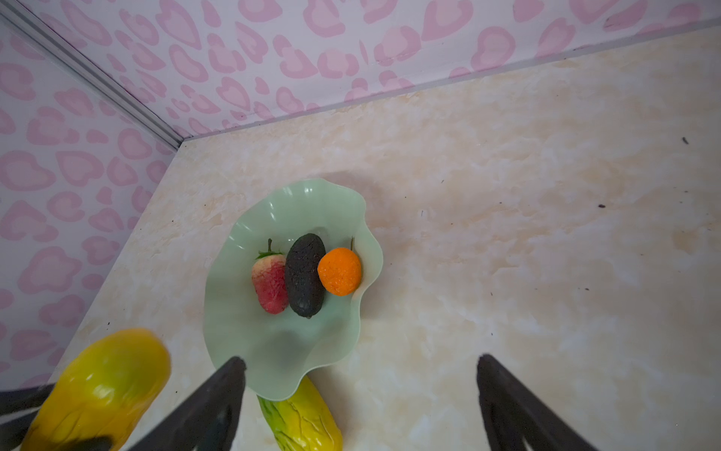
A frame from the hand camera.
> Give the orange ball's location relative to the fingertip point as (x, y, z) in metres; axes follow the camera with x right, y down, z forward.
-0.019, -0.008, 0.177
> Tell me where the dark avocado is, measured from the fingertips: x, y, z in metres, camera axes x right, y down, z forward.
-0.056, 0.020, 0.187
